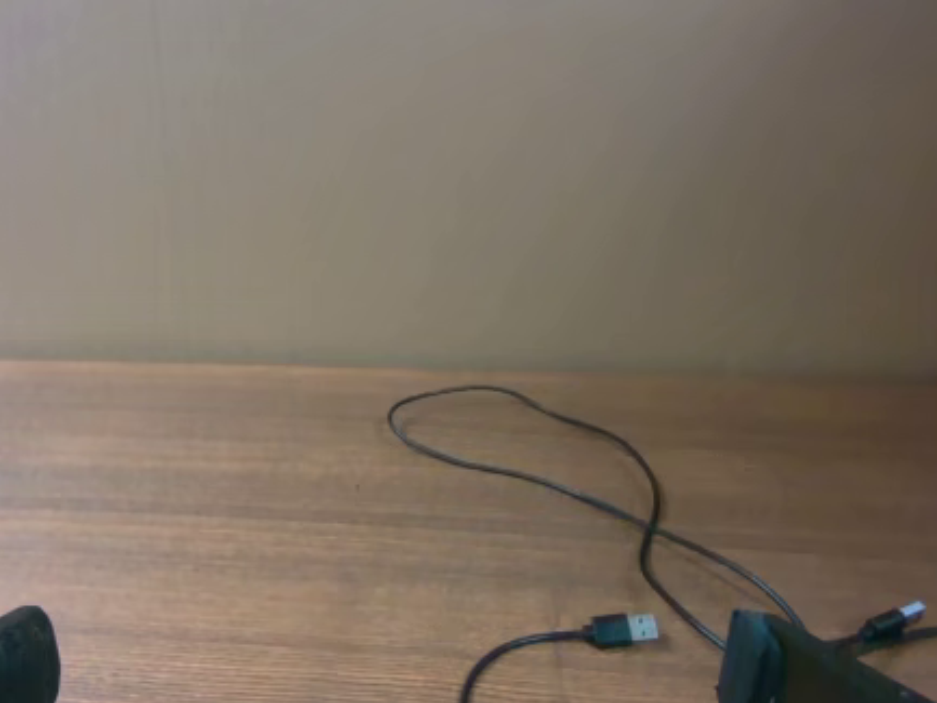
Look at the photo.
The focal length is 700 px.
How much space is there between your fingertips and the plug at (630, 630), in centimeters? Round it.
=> 28
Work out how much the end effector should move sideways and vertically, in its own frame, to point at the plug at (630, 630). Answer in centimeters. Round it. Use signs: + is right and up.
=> [11, -18]
